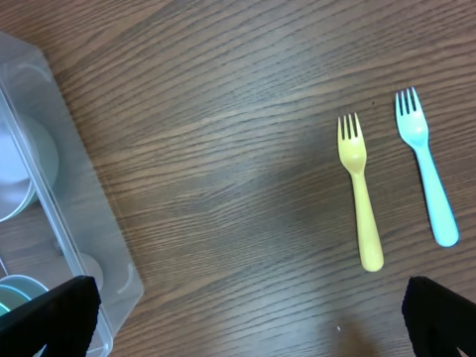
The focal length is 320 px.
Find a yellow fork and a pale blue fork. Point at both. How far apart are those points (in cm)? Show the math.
Yellow fork: pixel (351, 144), depth ≈ 30.9 cm
Pale blue fork: pixel (411, 117), depth ≈ 29.7 cm
Difference across the image ≈ 5.7 cm
Depth difference = 30.9 - 29.7 = 1.2 cm
Distance = sqrt(difference across the image^2 + depth difference^2) = sqrt(5.7^2 + 1.2^2) = 5.8 cm
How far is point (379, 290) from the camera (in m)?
0.334
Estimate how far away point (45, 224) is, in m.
0.370
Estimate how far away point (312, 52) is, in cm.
30.7
